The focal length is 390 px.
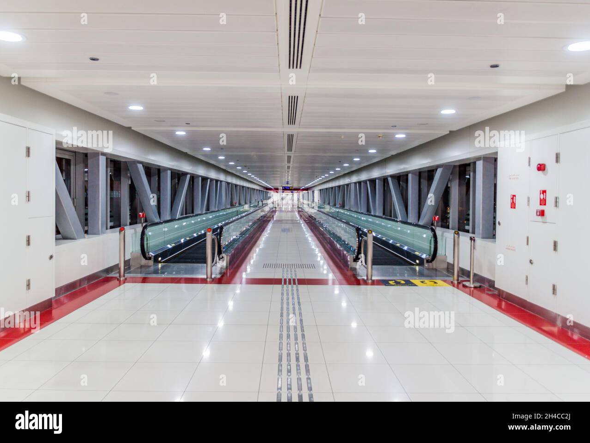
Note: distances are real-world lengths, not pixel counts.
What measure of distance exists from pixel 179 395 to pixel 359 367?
5.70ft

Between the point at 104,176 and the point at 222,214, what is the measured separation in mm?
9854

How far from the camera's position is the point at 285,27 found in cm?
369

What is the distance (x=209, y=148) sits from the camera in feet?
43.2

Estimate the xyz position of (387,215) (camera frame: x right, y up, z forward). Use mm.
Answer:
(4980, 336, 20888)

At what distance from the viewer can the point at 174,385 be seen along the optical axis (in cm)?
345

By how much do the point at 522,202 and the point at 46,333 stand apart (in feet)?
23.5

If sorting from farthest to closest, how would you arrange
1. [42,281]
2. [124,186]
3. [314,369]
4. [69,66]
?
1. [124,186]
2. [42,281]
3. [69,66]
4. [314,369]

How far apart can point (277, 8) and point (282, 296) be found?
465 centimetres

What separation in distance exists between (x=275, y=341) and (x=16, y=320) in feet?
11.6

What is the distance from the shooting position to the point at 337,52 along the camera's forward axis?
4366 millimetres

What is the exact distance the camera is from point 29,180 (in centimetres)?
546

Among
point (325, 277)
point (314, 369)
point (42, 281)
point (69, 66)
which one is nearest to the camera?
point (314, 369)

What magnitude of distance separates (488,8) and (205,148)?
1093cm

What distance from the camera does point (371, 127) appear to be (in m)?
9.10

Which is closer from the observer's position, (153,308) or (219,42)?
(219,42)

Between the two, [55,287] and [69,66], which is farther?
[55,287]

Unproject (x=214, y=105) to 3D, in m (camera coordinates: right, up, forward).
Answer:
(-1.44, 2.06, 6.89)

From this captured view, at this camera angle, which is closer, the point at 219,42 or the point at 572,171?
the point at 219,42

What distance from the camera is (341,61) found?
470cm

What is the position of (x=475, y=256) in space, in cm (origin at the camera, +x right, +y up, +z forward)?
(385, -75, 831)

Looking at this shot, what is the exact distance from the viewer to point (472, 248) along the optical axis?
786 cm

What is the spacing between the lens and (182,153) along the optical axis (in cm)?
1474
